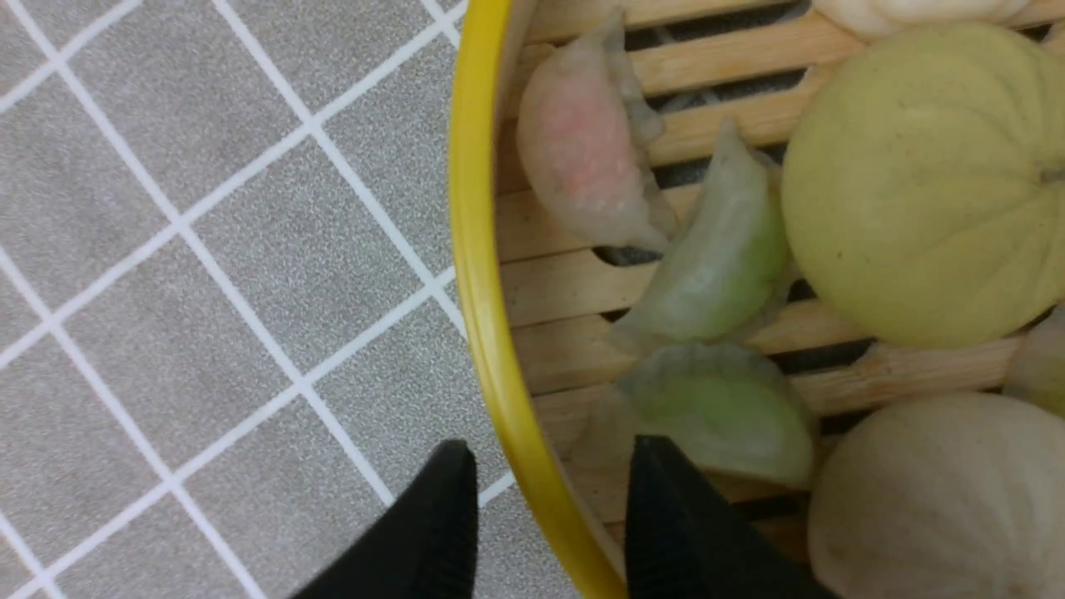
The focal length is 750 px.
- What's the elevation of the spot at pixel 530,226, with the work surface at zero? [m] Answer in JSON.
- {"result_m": 0.025}
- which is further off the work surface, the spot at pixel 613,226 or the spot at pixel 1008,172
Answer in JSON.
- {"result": "spot at pixel 1008,172"}
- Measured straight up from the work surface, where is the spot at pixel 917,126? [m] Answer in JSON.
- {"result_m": 0.059}
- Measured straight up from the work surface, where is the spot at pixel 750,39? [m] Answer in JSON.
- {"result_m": 0.024}
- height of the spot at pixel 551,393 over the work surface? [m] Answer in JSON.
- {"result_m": 0.022}
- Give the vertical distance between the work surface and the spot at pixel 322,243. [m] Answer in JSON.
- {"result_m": 0.000}
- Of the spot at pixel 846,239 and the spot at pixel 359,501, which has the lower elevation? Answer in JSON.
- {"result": "spot at pixel 359,501"}
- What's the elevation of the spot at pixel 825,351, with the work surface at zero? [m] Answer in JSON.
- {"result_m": 0.018}
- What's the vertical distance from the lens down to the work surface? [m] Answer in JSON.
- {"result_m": 0.175}
